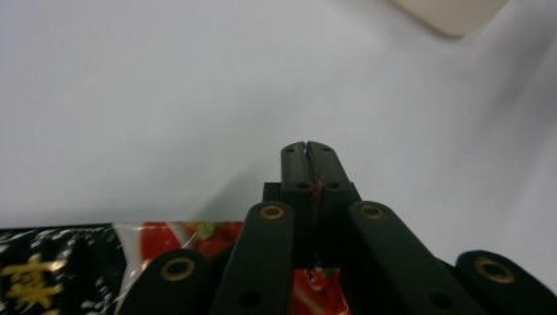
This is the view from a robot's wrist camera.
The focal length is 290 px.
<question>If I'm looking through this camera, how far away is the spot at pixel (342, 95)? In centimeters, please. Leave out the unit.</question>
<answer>18.0</answer>
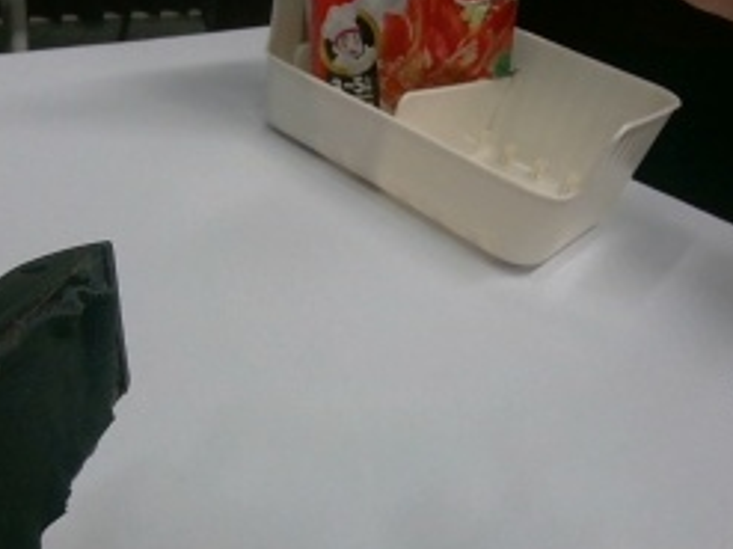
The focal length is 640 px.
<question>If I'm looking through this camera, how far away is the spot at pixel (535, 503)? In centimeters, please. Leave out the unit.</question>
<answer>23.1</answer>
